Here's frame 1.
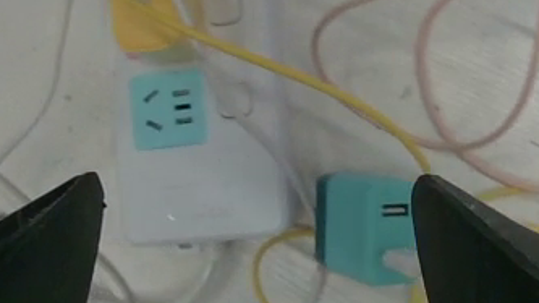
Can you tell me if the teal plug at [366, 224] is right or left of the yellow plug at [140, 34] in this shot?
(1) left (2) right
2
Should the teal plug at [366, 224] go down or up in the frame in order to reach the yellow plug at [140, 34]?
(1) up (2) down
1
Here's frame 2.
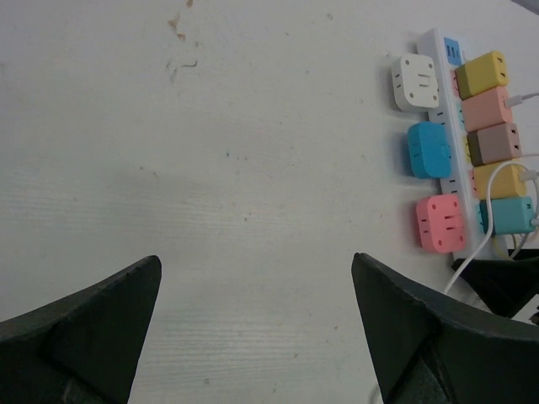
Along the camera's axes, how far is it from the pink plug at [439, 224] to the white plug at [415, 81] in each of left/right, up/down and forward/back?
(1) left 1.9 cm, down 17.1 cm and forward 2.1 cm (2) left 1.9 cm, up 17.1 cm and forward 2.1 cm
2
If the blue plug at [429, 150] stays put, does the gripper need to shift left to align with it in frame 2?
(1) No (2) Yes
1
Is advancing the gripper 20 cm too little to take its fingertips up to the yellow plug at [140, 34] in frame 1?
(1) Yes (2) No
2
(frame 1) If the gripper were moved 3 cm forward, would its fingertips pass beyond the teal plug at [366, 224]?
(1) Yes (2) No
2
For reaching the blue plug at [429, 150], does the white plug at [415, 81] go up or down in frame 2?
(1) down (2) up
1
